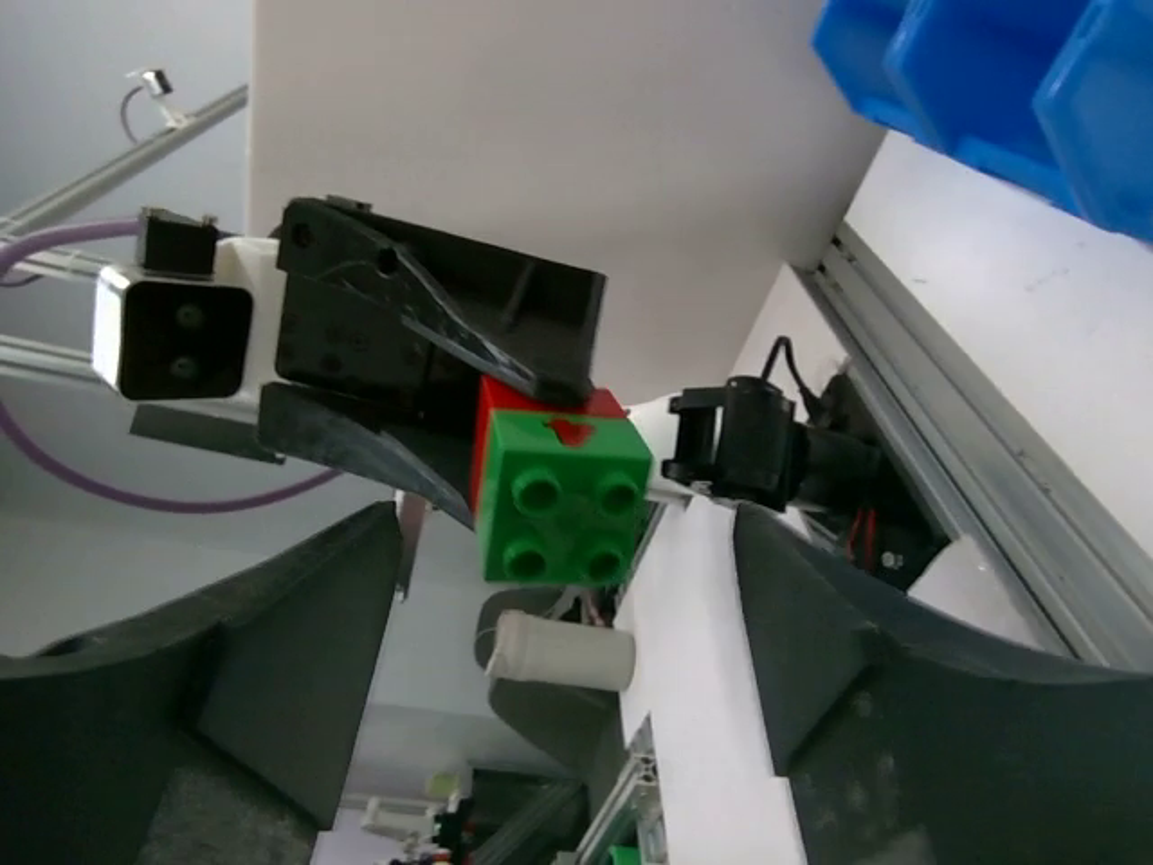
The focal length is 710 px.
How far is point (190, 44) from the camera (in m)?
1.85
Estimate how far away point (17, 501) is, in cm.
270.9
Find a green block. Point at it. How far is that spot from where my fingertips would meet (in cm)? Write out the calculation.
Where the fingertips would meet: at (564, 518), depth: about 14.9 cm
Green block: at (562, 505), depth: about 13.8 cm
Ahead = object depth - fingertip depth = 13.8 - 14.9 = -1.1 cm
Right of the fingertips: about 0.0 cm
Down from the fingertips: about -0.4 cm
Distance = sqrt(ahead^2 + right^2 + down^2) = sqrt((-1.1)^2 + 0.0^2 + (-0.4)^2) = 1.2 cm
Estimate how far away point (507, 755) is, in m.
2.78
